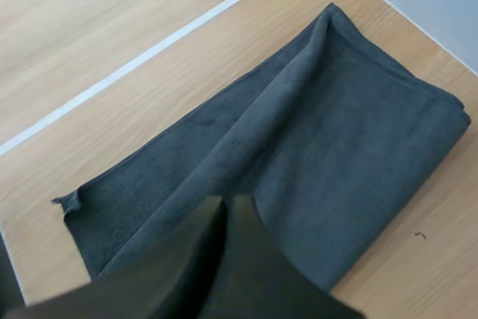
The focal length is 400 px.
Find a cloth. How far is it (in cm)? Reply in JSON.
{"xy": [328, 132], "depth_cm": 37.6}
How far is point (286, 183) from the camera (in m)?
0.356
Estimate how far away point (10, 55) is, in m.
0.475
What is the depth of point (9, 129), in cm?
42.5
